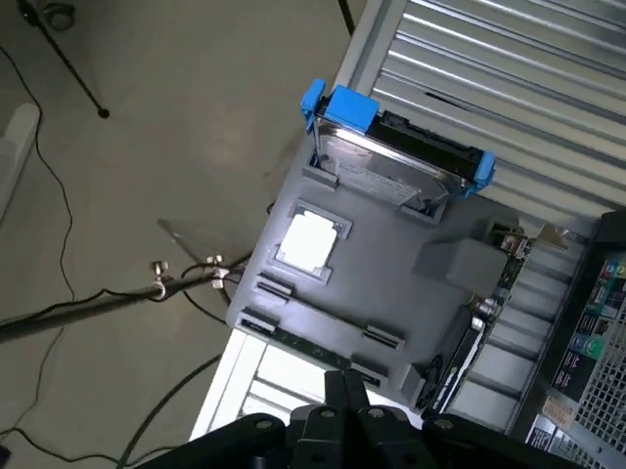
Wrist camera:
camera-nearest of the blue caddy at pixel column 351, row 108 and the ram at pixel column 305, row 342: The blue caddy.
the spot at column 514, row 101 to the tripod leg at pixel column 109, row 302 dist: 469 millimetres.
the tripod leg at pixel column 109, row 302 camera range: 422 millimetres.
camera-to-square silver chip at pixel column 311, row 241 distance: 354 millimetres.
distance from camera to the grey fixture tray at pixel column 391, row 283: 362 millimetres.
